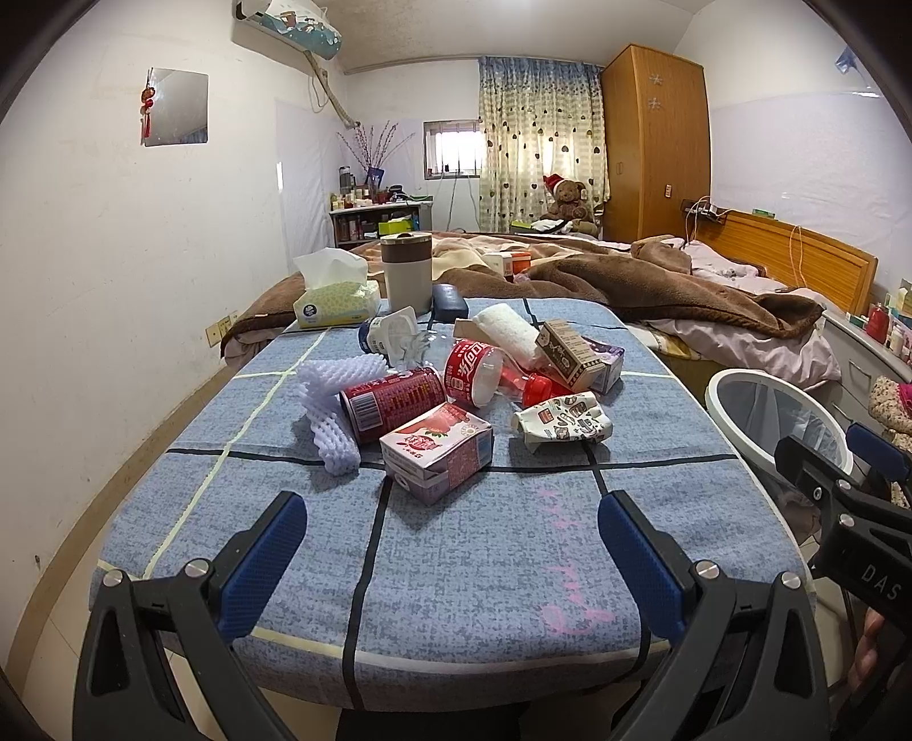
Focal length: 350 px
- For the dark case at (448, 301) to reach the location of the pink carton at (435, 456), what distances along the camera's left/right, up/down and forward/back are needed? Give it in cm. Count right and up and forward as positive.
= -0.6, -18.9, -32.8
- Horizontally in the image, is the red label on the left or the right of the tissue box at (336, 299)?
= right
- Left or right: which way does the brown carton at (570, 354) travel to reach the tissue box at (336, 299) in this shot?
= left
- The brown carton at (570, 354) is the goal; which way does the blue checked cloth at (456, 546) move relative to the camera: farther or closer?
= farther
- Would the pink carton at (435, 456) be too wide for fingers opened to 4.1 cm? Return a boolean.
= True
